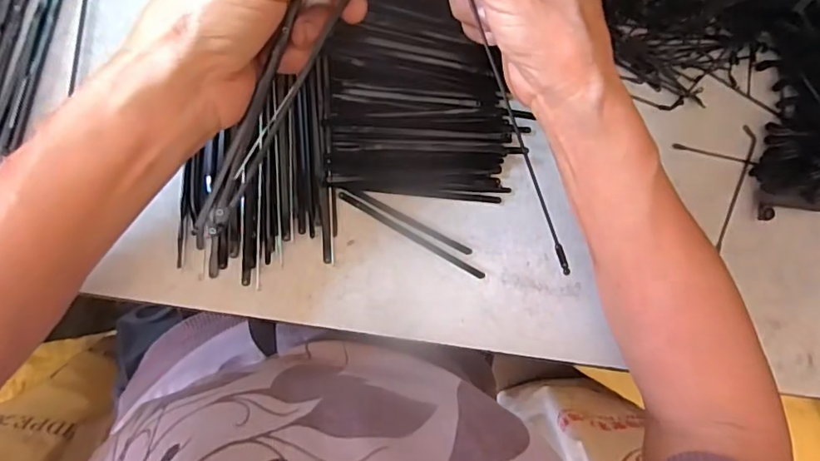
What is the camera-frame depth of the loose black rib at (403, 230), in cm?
32.4
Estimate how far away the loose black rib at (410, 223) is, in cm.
32.4
